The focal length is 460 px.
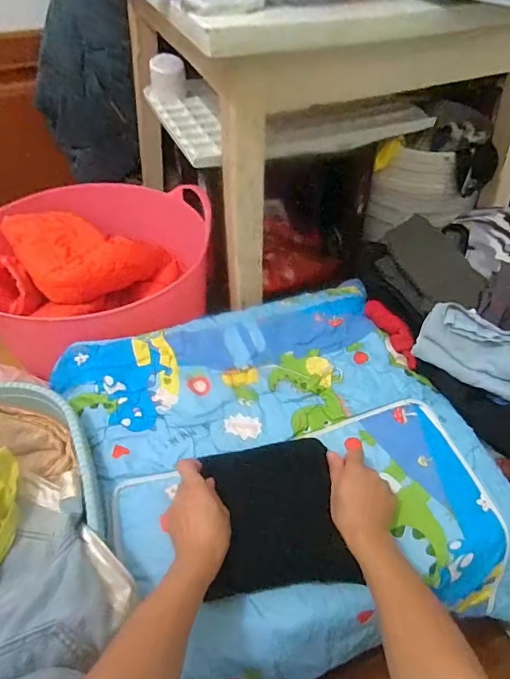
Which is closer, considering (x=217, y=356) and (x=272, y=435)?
(x=272, y=435)

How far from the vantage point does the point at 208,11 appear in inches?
24.55

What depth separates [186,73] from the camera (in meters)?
0.960

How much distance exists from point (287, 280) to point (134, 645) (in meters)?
0.887

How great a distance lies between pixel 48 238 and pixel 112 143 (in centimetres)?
47.5

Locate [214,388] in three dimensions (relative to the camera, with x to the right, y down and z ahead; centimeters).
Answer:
(-5.8, 7.5, 68.2)

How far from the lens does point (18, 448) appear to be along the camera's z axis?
653 millimetres

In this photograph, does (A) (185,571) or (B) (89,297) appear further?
(B) (89,297)

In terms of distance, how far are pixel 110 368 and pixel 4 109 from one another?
3.339 feet

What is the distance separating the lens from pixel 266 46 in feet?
2.105

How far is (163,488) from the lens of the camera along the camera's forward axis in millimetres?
575

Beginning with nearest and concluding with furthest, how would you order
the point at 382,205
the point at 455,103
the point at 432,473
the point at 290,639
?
the point at 290,639 < the point at 432,473 < the point at 455,103 < the point at 382,205

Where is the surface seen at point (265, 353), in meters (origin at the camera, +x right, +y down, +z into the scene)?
(0.018, 0.027, 0.726)

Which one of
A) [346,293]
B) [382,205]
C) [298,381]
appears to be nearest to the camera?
[298,381]

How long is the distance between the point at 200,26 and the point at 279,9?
120 millimetres

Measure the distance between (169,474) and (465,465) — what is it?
39.2cm

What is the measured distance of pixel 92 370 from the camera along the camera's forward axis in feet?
2.328

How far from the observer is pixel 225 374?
2.298 ft

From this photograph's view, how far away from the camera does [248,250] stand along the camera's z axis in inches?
32.53

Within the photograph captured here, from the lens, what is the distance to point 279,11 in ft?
2.180

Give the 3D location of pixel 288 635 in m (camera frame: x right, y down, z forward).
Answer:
(0.036, 0.314, 0.443)

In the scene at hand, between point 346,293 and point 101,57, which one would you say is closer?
point 346,293

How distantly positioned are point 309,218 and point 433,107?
32.1cm
